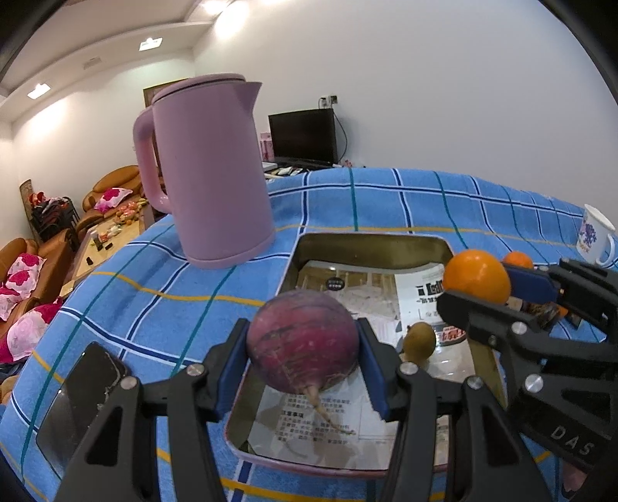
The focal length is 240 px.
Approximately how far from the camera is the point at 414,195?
1.103 ft

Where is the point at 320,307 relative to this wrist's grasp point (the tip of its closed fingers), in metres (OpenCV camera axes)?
(0.007, -0.017, -0.036)

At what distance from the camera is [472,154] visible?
0.98 meters

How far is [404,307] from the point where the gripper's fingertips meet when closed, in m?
0.12

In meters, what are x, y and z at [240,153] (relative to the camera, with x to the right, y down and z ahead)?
(-0.069, -0.122, 0.235)

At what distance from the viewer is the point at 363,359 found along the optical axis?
3.74 inches

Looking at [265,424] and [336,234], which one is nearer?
[265,424]

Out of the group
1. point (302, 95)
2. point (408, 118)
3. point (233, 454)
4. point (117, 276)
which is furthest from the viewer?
point (302, 95)

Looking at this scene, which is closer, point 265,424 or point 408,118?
point 265,424

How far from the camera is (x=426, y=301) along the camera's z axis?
199mm

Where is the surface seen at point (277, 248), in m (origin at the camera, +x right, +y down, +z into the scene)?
(-0.032, -0.021, 0.310)

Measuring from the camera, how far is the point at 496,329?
69mm

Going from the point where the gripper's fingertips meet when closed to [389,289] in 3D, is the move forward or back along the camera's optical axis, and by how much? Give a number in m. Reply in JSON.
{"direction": "forward", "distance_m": 0.090}

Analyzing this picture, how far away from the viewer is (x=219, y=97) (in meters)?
0.19

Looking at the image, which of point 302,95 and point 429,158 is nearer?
point 429,158

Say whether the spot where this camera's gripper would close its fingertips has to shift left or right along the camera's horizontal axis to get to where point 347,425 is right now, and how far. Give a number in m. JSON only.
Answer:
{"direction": "right", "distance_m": 0.029}

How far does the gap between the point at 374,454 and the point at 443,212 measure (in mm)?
342

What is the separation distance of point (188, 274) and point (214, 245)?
53 mm

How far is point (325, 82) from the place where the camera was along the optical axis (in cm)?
144.9

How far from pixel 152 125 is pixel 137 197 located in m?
3.16

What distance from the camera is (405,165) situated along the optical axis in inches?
54.02

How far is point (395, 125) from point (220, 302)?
1573 millimetres

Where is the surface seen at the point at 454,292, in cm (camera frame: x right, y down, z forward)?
(7.2, 1.4, 9.4)

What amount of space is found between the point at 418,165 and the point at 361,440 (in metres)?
1.57

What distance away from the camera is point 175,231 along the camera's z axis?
33.7 centimetres

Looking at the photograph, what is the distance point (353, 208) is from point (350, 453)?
312 millimetres

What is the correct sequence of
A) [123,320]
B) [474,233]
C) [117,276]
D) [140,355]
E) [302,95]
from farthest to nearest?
[302,95], [474,233], [117,276], [123,320], [140,355]
